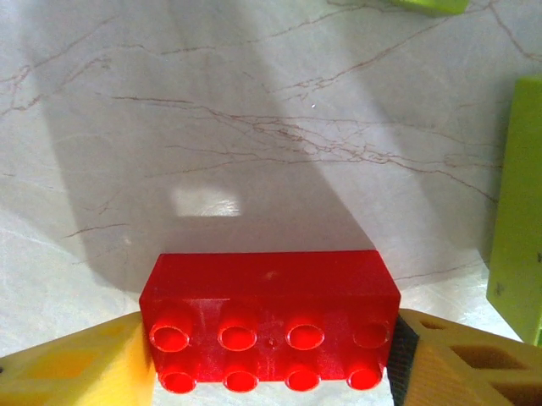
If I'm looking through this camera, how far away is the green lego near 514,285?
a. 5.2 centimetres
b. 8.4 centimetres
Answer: b.
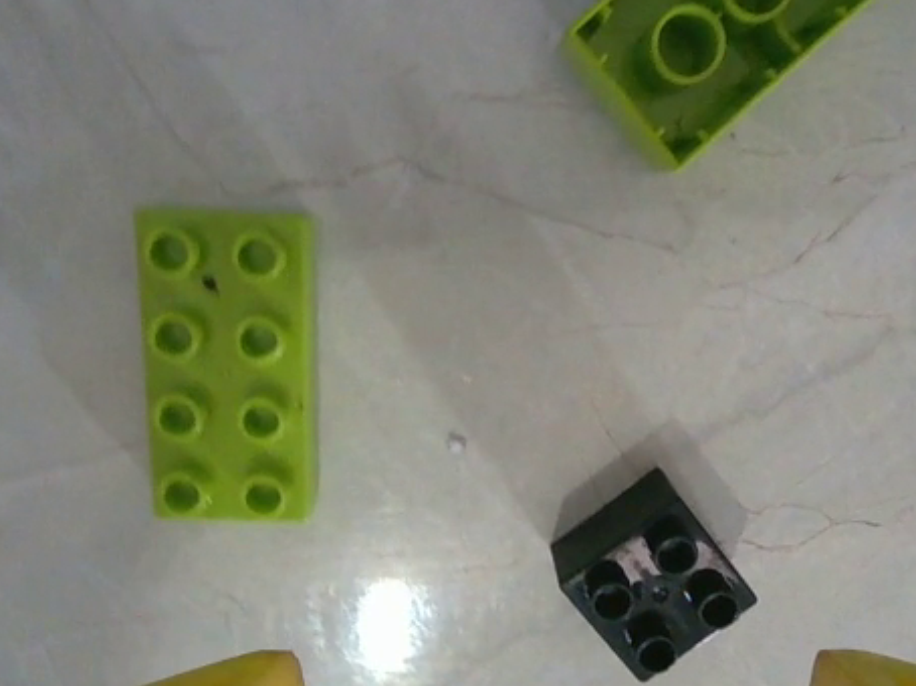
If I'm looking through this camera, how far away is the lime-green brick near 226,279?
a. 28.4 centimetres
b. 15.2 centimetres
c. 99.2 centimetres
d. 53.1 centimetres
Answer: b.
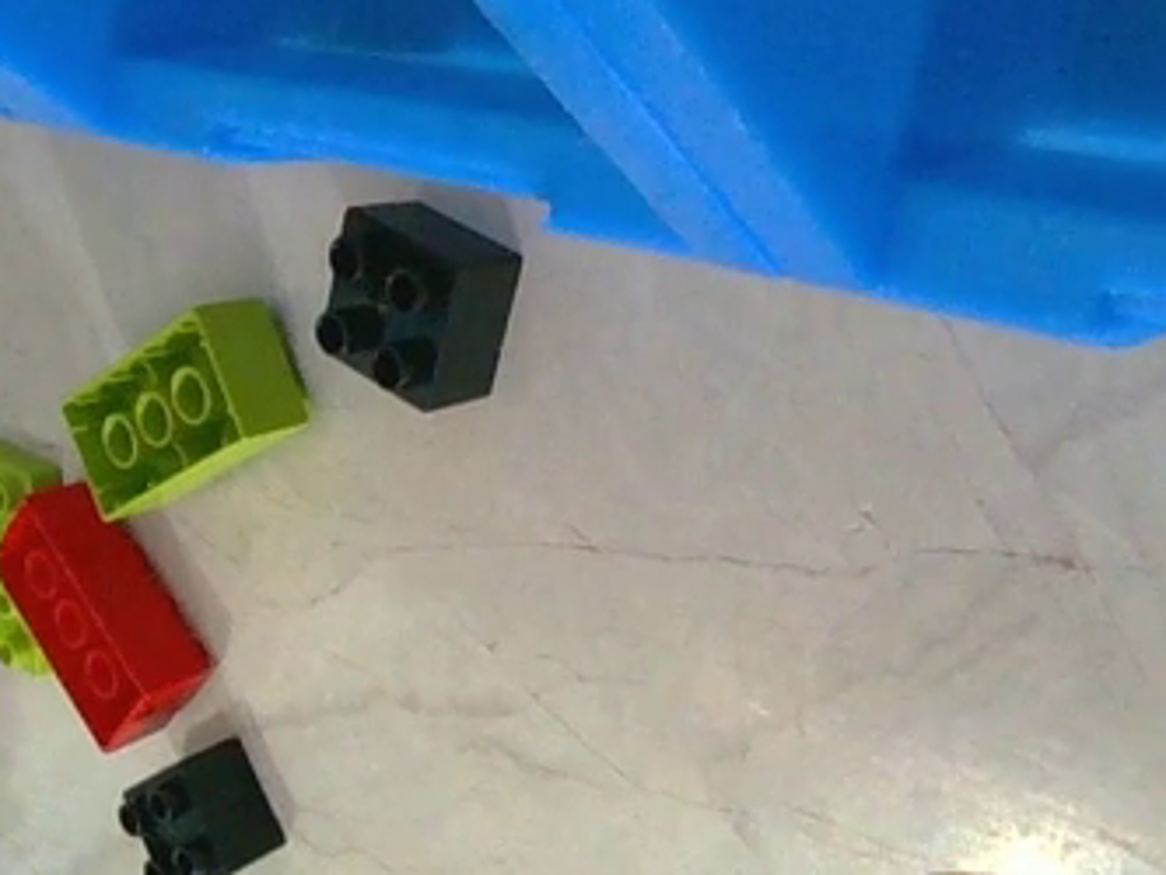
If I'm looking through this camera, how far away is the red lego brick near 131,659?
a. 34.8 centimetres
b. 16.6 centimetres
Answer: a.
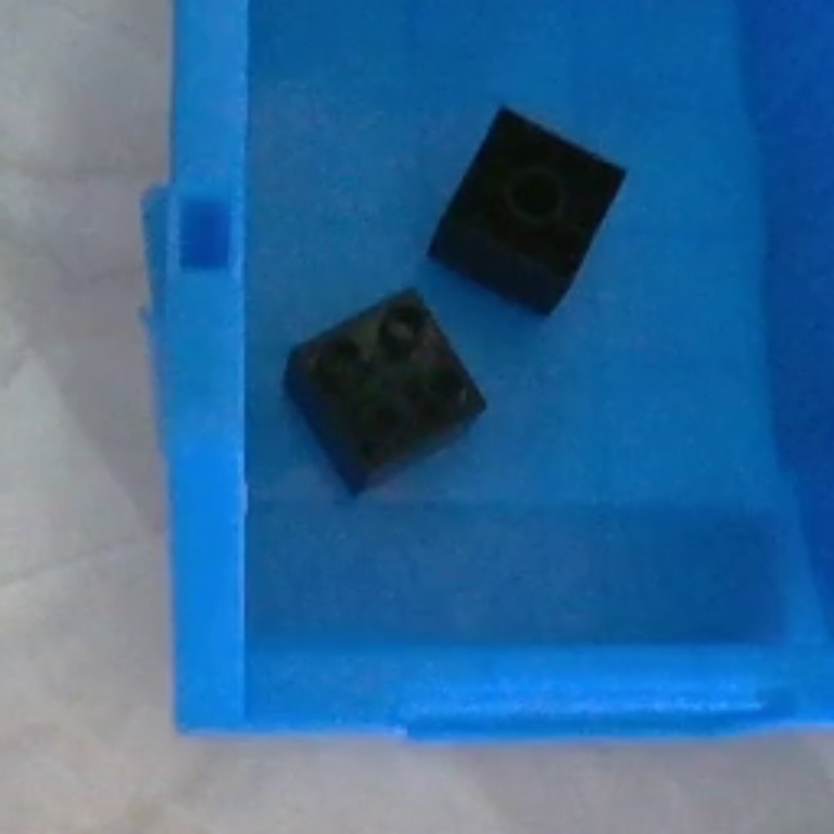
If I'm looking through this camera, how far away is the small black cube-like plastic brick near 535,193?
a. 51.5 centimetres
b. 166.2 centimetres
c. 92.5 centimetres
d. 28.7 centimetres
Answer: d.
